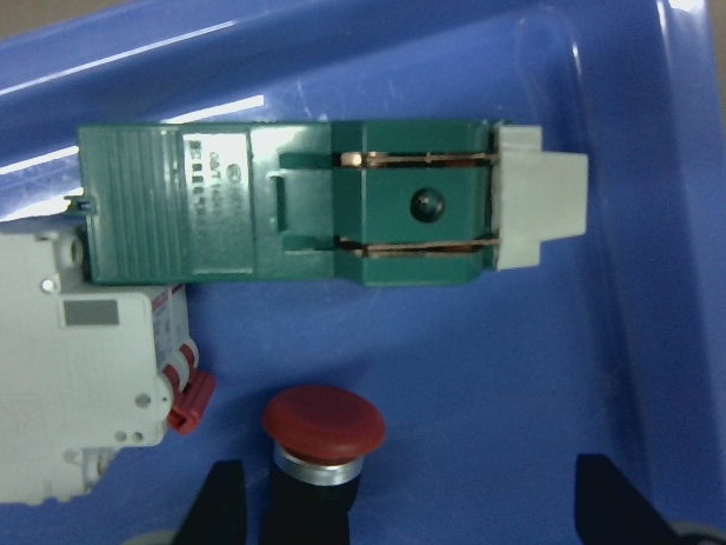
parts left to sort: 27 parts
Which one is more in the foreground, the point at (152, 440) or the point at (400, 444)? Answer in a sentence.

Looking at the point at (152, 440) and the point at (400, 444), the camera sits closer to the point at (152, 440).

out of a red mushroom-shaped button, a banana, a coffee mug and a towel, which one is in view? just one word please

button

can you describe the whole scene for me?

a blue plastic tray holds a few electrical-looking parts, including a long green piece with copper-colored strips and a white end, and a white block with a red lever at the left. near the bottom there's a red mushroom-shaped button on a black body with a silver ring. dark gripper fingertips poke in at the bottom edge.

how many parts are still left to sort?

there are 27 parts left to sort.

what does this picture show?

it shows a blue tray with a green part, a white block with a red lever and a red-capped button in it, seen from just above the gripper.

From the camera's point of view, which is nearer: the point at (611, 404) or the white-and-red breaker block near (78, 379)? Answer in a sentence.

For the point at (611, 404) versus the white-and-red breaker block near (78, 379), closer to the camera is the white-and-red breaker block near (78, 379).

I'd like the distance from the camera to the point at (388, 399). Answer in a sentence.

The point at (388, 399) is at a depth of 19.6 cm.

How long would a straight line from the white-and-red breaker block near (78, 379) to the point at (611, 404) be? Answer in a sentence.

The vector from the white-and-red breaker block near (78, 379) to the point at (611, 404) has a length of 17.8 cm.

